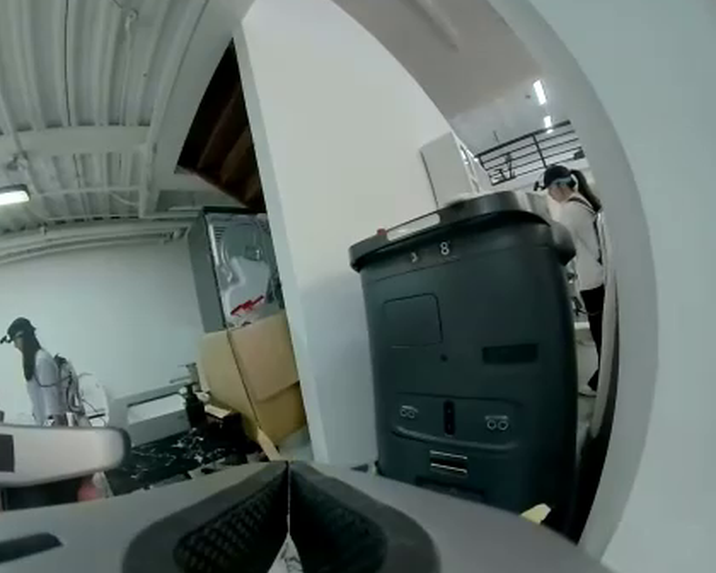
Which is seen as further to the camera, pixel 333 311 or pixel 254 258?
pixel 254 258

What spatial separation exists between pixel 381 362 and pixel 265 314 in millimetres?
767

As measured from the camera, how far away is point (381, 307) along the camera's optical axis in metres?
0.724

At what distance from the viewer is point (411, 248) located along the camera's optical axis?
66.0cm

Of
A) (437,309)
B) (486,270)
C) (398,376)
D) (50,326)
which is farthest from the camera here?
(50,326)

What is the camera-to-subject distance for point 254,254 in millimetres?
1676

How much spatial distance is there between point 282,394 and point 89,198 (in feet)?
10.171

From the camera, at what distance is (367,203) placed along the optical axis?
1.217m

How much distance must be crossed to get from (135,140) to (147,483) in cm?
232.0

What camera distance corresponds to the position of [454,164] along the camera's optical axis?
1.772 meters

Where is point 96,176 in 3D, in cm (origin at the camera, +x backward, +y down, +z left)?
(-162.3, -121.1, 236.6)

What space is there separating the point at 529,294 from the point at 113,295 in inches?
140.39

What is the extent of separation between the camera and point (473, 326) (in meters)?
0.573

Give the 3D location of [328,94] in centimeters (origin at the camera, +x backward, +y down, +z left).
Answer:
(-122.9, -100.2, 10.4)

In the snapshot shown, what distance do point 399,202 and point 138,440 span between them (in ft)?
5.315

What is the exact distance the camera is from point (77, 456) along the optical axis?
0.060 m

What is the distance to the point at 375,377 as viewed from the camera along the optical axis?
76.5 centimetres

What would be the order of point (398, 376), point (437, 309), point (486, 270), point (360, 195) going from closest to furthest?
point (486, 270) → point (437, 309) → point (398, 376) → point (360, 195)

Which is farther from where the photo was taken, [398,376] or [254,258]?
[254,258]

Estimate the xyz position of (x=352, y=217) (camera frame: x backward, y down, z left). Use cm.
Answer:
(-110.8, -29.2, 2.0)

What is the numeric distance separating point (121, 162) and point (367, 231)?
238.2 centimetres

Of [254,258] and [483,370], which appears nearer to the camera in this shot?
[483,370]

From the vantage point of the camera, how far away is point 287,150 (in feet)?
3.019
